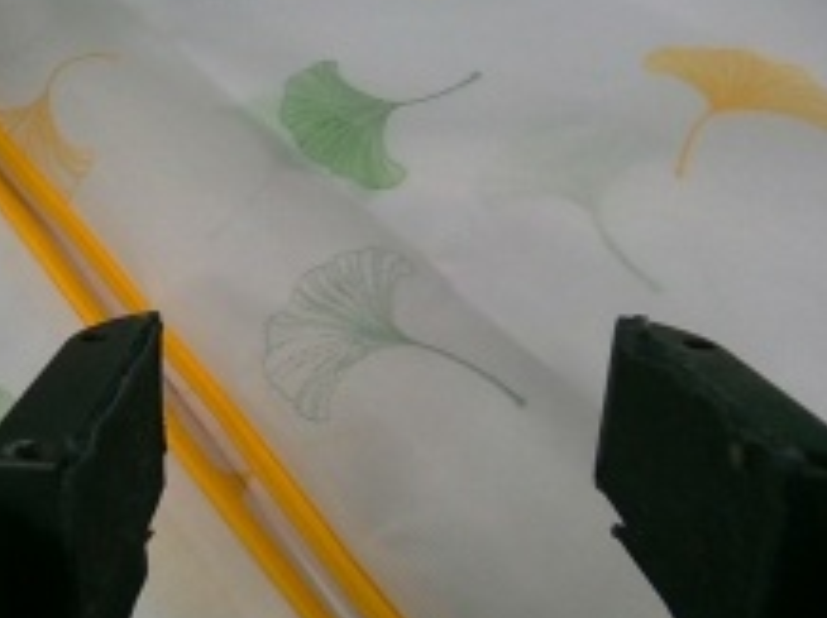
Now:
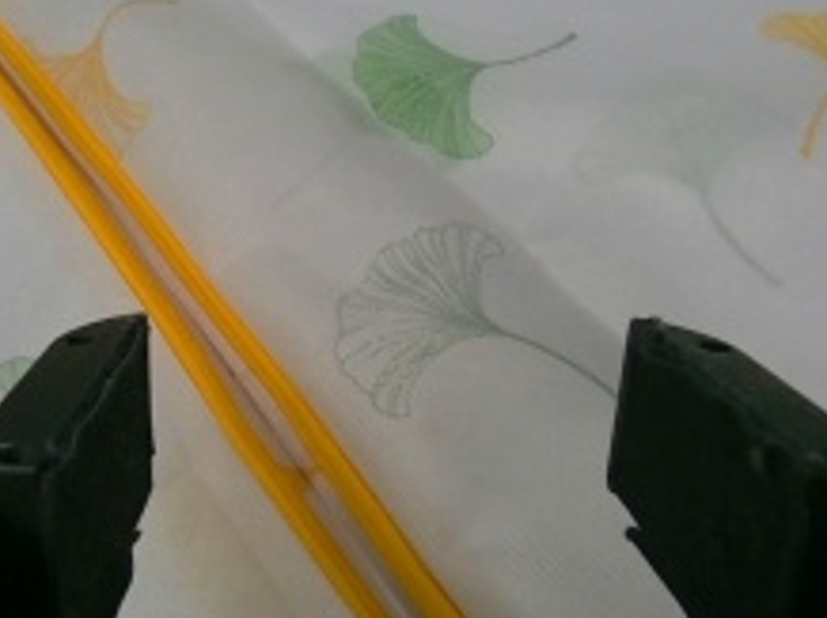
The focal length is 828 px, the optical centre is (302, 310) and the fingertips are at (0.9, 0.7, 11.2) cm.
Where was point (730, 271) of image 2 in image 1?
[617, 280]
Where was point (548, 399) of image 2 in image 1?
[453, 402]
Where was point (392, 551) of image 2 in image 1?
[321, 544]
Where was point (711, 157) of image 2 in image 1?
[598, 179]
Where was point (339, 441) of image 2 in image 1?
[270, 446]
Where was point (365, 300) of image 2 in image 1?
[290, 318]
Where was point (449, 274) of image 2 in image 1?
[365, 293]
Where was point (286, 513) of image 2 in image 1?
[224, 514]
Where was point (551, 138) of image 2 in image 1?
[457, 167]
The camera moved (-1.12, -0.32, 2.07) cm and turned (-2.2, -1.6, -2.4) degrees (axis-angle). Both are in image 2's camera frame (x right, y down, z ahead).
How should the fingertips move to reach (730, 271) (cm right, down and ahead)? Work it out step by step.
Match in image 1: (617, 280)
Lens distortion: small
With the camera's turn undone = (617, 280) rotated by (2.2, 1.6, 2.4) degrees = (646, 261)
Disparity in x = 646 - 730 = -84 px
Pixels from centre = 646 - 302 = 344 px
Depth = (focal length × move right - pixels from centre × move ahead) / disparity = (828 × (-1.12) - 344 × 2.07) / (-84) = (-927.36 - 712.08) / (-84) = -1639.44 / (-84) = 19.5 cm
Right of the camera = (x - centre x) × depth / focal length = (730 - 302) × 19.5 / 828 = 10.1 cm
Down from the camera = (y - centre y) × depth / focal length = (271 - 310) × 19.5 / 828 = -0.9 cm
Offset = (right, down, depth) - fingertips = (10.1, -0.9, 19.5) - (0.9, 0.7, 11.2) = (9.2, -1.6, 8.3) cm
Is that point where the fingertips would close? no
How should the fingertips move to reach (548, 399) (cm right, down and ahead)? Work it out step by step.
Match in image 1: (453, 402)
Lens distortion: small
With the camera's turn undone = (453, 402) rotated by (2.2, 1.6, 2.4) degrees = (473, 377)
Disparity in x = 473 - 548 = -75 px
Pixels from centre = 473 - 302 = 171 px
Depth = (focal length × move right - pixels from centre × move ahead) / disparity = (828 × (-1.12) - 171 × 2.07) / (-75) = (-927.36 - 353.97) / (-75) = -1281.33 / (-75) = 17.1 cm
Right of the camera = (x - centre x) × depth / focal length = (548 - 302) × 17.1 / 828 = 5.1 cm
Down from the camera = (y - centre y) × depth / focal length = (399 - 310) × 17.1 / 828 = 1.8 cm
Offset = (right, down, depth) - fingertips = (5.1, 1.8, 17.1) - (0.9, 0.7, 11.2) = (4.2, 1.1, 5.9) cm
Is that point where the fingertips would close? no
